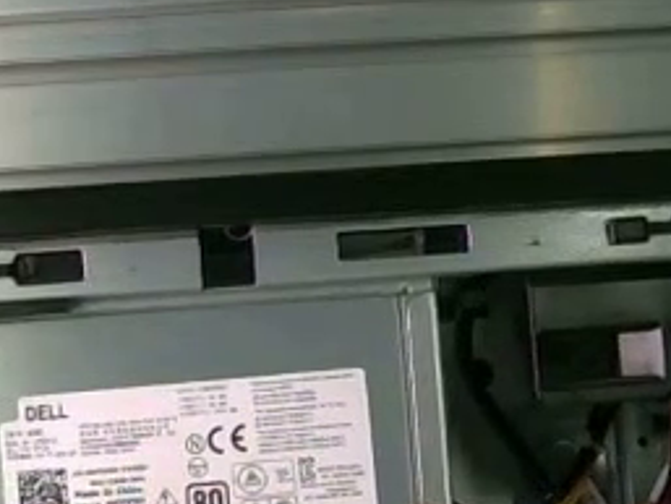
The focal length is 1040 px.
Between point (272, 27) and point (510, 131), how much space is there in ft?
0.316

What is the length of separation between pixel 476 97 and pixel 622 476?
0.146 m

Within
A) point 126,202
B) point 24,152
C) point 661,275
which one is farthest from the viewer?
point 24,152

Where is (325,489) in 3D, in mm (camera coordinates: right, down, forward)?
(-2, 50, 215)

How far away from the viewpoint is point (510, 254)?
21.7cm

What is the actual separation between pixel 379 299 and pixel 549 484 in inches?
6.98

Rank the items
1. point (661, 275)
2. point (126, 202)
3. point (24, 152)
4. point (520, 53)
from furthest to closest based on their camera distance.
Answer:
point (520, 53)
point (24, 152)
point (661, 275)
point (126, 202)

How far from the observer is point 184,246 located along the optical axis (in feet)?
0.676

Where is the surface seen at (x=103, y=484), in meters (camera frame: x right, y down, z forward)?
(-0.048, 0.048, 0.207)

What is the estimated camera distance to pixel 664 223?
0.223m

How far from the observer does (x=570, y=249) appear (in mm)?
219

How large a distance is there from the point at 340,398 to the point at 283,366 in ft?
0.045

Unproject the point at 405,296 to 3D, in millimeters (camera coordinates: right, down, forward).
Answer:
(14, 10, 221)

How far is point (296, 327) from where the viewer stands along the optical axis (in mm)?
217

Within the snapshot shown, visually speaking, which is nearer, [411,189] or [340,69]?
[411,189]

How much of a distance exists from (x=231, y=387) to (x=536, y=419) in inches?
7.49

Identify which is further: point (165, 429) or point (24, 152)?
point (24, 152)

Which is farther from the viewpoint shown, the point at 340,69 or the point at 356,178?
the point at 340,69

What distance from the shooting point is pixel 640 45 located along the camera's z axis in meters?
0.410

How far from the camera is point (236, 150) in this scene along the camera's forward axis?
38.2cm

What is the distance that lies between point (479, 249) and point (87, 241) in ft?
0.260

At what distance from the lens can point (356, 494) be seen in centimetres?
21.5

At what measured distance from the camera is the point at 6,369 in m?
0.207
